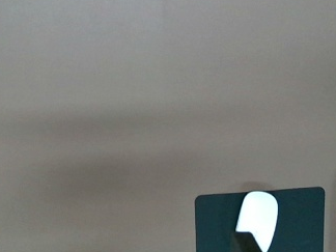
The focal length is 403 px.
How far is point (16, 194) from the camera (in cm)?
61.6
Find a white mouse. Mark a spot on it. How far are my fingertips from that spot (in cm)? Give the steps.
Where the fingertips would meet: at (112, 240), depth ~ 16.4 cm
White mouse: at (257, 217), depth ~ 62.6 cm
Ahead = object depth - fingertip depth = 62.6 - 16.4 = 46.2 cm
Right of the fingertips ~ 19.7 cm
Down from the fingertips ~ 13.9 cm
Total distance = sqrt(ahead**2 + right**2 + down**2) = sqrt(46.2**2 + 19.7**2 + 13.9**2) = 52.1 cm
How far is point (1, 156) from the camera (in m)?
0.60
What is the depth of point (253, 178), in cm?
62.7
